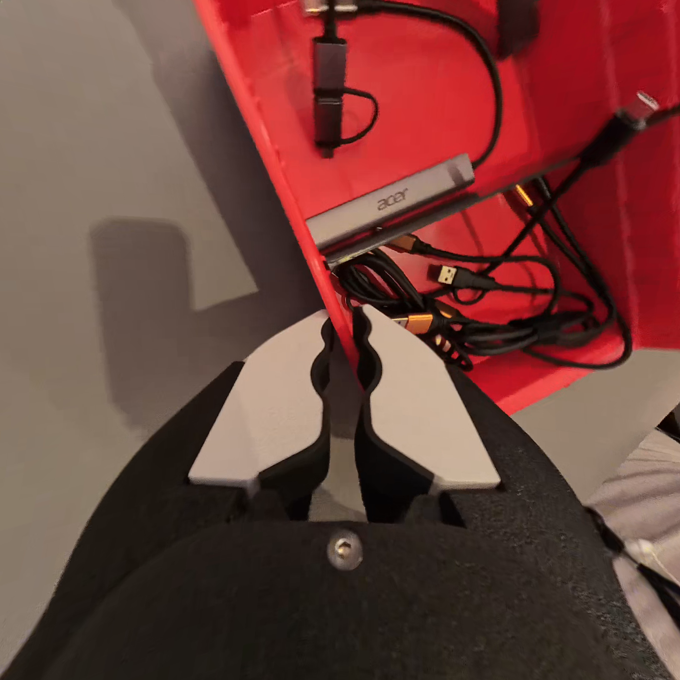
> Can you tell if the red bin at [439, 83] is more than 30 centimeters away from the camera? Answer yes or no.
No.
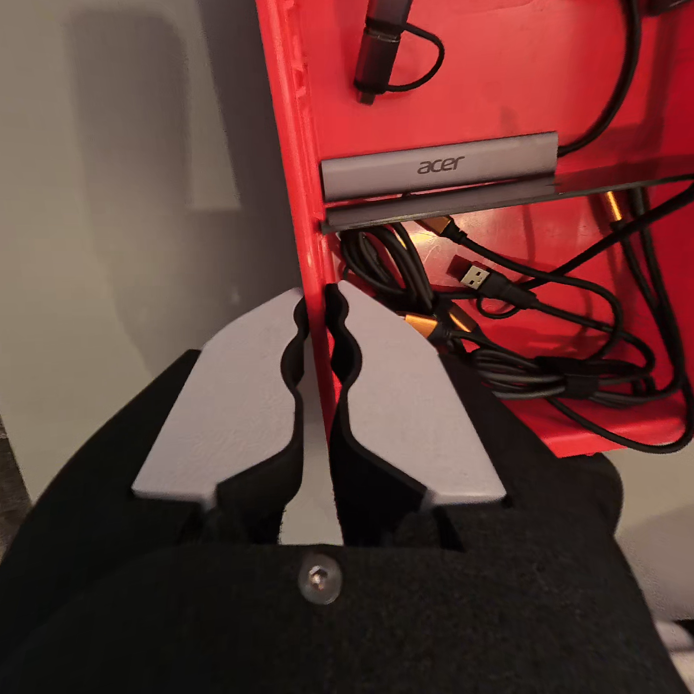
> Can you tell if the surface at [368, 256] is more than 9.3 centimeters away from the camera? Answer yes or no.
Yes.
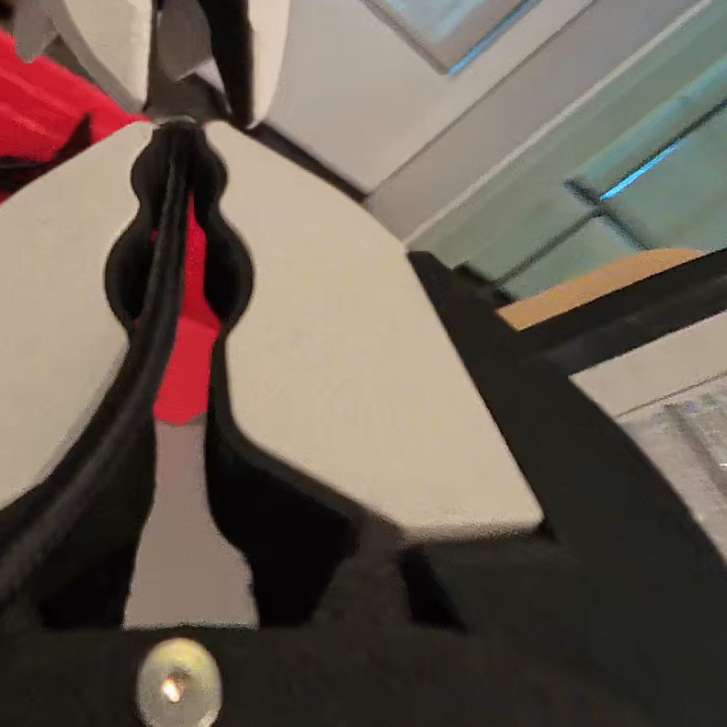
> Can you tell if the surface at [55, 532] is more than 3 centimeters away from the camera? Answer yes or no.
Yes.
